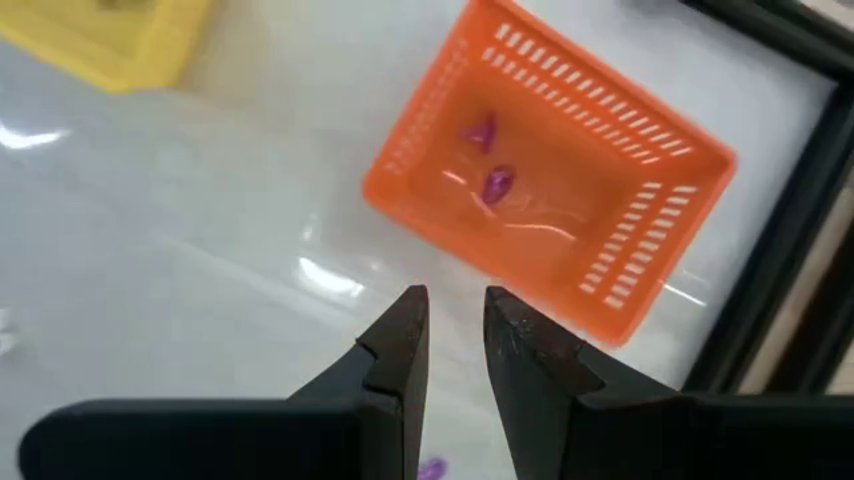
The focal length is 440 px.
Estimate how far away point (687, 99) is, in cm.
26.6
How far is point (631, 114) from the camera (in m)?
0.220
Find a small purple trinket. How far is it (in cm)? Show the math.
Position in the image: (502, 175)
Opposite edges: (487, 204), (507, 165)
Span in pixels = sqrt((507 - 487)**2 + (204 - 165)**2) = 44 px
Real span ~ 2.6 cm
Depth = focal length * real span / span in pixels = 440 * 2.6 / 44 = 26.0 cm
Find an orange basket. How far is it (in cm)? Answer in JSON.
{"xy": [615, 182], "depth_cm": 26.4}
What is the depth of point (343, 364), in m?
0.067
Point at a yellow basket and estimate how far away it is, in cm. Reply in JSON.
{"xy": [120, 42], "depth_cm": 23.8}
